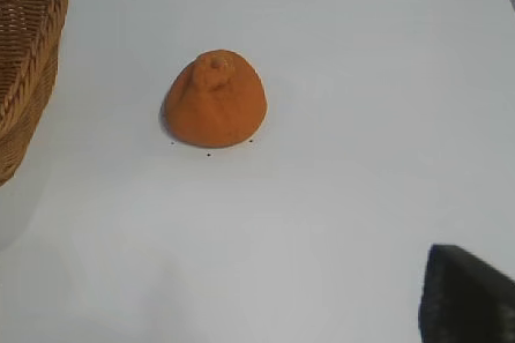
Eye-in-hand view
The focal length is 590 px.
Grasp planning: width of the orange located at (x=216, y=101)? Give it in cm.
8.4 cm
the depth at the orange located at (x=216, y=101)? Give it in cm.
43.9 cm
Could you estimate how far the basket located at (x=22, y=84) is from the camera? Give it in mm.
418 mm
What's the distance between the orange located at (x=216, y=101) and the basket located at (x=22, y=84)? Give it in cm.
13.9 cm
